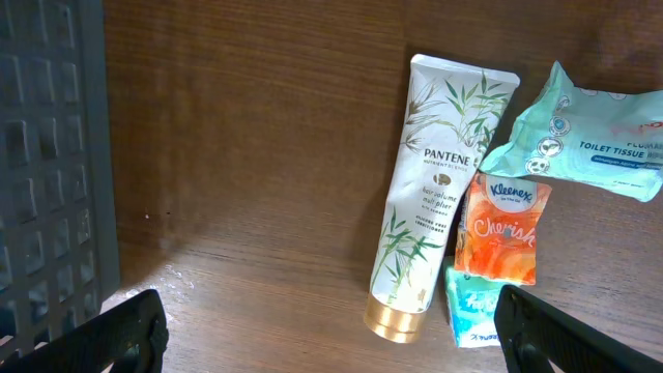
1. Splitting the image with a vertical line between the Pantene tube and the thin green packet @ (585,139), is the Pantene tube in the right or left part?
left
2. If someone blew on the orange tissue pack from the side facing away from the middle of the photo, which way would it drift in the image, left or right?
left
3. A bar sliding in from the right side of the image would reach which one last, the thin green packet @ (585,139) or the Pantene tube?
the Pantene tube
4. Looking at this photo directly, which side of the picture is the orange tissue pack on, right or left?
right
